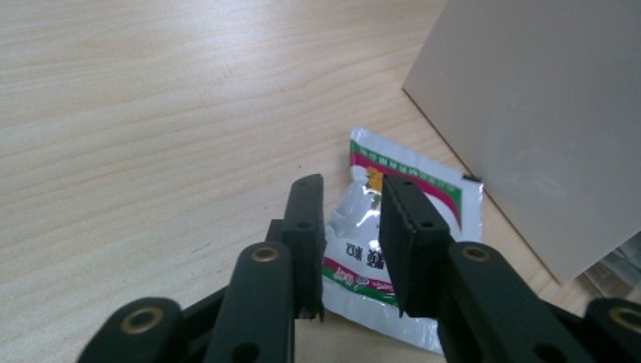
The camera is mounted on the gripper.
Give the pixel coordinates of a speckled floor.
Can't see any speckled floor.
Where in the image do you see the silver sachet, and how far from the camera (in meters)?
[354, 220], 0.112 meters
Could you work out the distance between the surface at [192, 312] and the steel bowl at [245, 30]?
Can't see any steel bowl.
